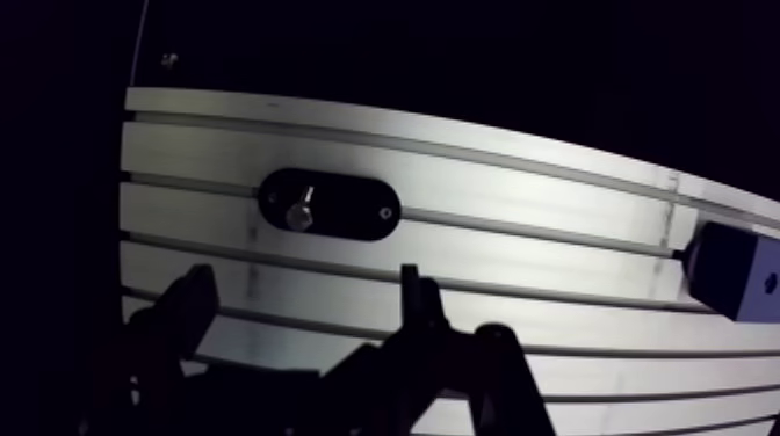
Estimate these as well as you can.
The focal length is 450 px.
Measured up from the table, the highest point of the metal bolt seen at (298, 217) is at 0.052m.
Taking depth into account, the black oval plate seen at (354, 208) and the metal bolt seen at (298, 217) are 0.053m apart.
